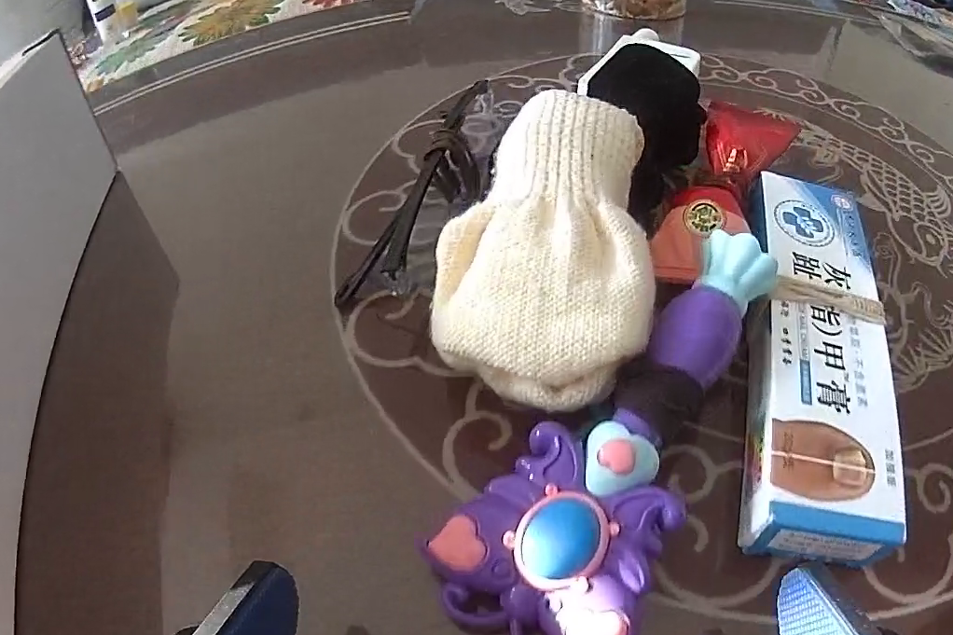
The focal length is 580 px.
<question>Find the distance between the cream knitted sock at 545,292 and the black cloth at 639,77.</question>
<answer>129 mm</answer>
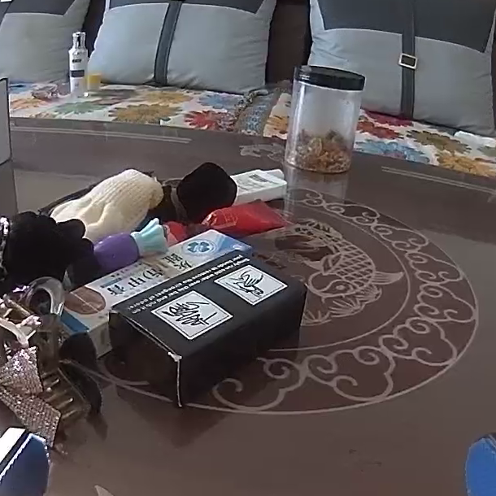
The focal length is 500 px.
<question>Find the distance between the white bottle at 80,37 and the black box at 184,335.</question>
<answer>1179 mm</answer>
